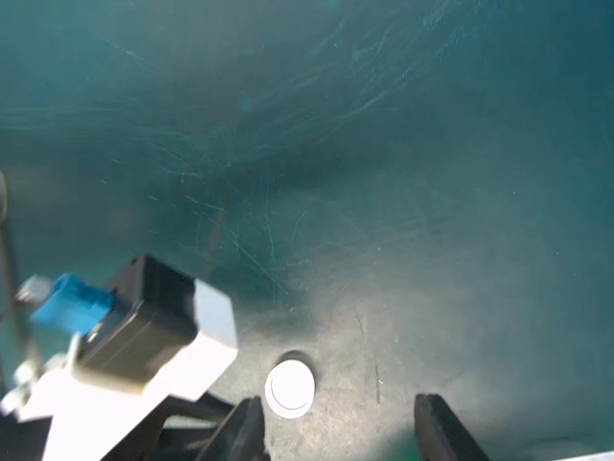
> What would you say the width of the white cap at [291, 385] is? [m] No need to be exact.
Around 0.04 m across.
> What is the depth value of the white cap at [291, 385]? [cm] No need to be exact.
It's 29 cm away.
